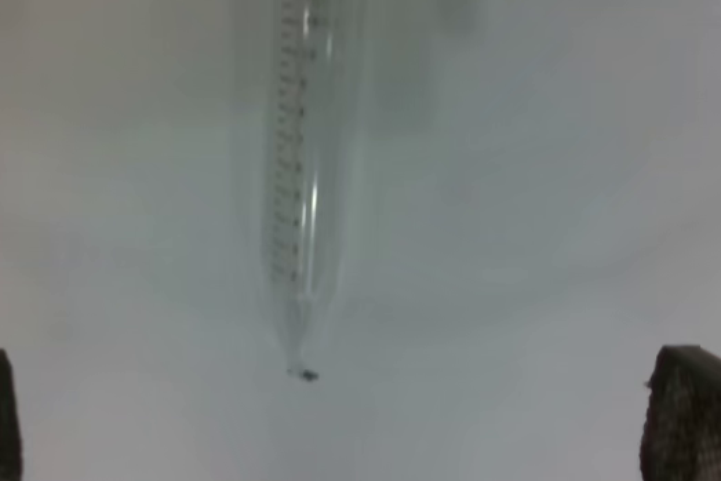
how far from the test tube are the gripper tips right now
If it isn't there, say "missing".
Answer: Approximately 9.2 centimeters
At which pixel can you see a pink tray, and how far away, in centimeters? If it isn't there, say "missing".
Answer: missing
